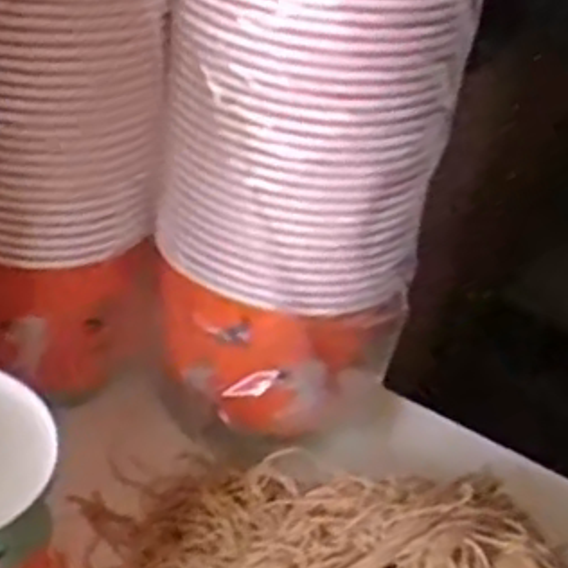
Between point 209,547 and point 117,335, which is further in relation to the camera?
point 117,335

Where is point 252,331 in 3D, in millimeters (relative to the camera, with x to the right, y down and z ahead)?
(-20, 30, 641)

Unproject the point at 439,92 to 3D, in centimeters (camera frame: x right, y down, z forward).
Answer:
(8.5, -10.6, 56.6)

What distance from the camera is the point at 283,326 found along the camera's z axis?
63.3 centimetres

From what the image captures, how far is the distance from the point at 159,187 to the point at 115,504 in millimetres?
202

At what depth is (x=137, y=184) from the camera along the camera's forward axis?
605 millimetres

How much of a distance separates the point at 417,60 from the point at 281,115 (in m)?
0.08

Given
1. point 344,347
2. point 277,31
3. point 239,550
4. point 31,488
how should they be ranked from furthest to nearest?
point 344,347 → point 239,550 → point 277,31 → point 31,488

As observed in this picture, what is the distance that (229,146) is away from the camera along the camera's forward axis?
552mm

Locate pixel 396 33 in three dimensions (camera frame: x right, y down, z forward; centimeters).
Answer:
(5.7, -12.8, 51.9)

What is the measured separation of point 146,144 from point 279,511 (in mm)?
229

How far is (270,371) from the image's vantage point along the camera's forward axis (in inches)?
24.02

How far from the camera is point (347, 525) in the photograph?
55.7 centimetres

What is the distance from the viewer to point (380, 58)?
1.716 ft

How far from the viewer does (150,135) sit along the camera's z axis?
0.59 m

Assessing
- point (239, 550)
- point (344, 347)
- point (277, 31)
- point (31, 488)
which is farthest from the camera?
point (344, 347)

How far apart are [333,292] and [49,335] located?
18.7 centimetres

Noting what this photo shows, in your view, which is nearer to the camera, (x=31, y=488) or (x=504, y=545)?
(x=31, y=488)

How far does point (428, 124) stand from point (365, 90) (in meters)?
0.06

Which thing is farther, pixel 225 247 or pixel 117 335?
pixel 117 335

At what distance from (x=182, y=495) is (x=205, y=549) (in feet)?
0.15

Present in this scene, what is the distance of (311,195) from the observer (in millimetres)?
557

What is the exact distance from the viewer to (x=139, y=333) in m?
0.68
